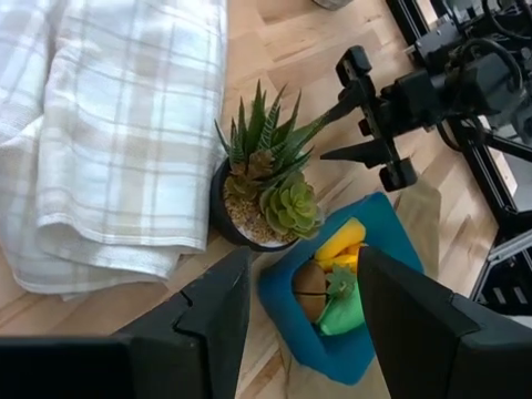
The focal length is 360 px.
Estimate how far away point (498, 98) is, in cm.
38.3
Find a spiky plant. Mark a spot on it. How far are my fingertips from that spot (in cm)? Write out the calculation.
Where the fingertips would meet: pixel (311, 265), depth: about 11.0 cm
Spiky plant: pixel (267, 143), depth: about 30.0 cm
Forward = object depth - fingertip depth = 30.0 - 11.0 = 19.0 cm
Right of the fingertips: about -1.9 cm
Down from the fingertips: about -6.8 cm
Distance = sqrt(forward^2 + right^2 + down^2) = sqrt(19.0^2 + (-1.9)^2 + (-6.8)^2) = 20.3 cm
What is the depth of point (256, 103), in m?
0.294
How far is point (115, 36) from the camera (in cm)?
30.9
